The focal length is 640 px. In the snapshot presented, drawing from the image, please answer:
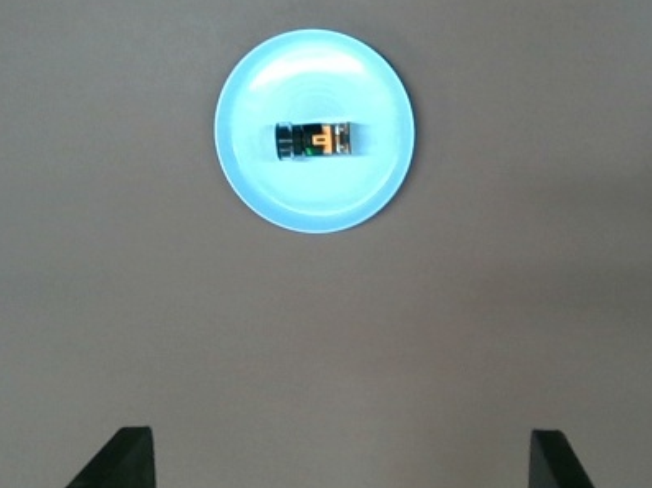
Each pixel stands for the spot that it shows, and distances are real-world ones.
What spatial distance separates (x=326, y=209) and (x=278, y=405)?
212mm

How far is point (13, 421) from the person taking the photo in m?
0.721

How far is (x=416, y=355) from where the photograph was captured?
24.77 inches

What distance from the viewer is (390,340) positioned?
2.069 feet

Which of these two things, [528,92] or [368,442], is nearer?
[528,92]

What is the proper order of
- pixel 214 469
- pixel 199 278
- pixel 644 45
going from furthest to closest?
pixel 214 469 > pixel 199 278 > pixel 644 45

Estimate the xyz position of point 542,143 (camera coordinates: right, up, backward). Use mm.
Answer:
(199, 92, -565)

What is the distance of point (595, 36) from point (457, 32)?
122 mm

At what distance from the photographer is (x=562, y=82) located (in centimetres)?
55.1

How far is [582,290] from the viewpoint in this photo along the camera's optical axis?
1.929ft

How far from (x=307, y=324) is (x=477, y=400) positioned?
7.28 inches

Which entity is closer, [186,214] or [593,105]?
[593,105]

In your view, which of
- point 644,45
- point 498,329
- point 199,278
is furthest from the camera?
point 199,278

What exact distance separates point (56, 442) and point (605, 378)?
0.579 meters

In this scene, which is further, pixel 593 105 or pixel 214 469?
pixel 214 469

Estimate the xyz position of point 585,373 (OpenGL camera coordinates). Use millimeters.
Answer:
(254, -127, -605)

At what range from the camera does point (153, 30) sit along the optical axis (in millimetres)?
603

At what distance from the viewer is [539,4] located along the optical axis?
540mm

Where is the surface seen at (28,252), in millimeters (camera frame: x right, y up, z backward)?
(-300, -8, -673)

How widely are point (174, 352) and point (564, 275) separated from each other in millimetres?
397

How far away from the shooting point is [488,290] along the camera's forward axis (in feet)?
1.978

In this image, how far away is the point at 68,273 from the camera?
2.204ft

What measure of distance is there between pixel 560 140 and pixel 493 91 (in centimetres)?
7.6
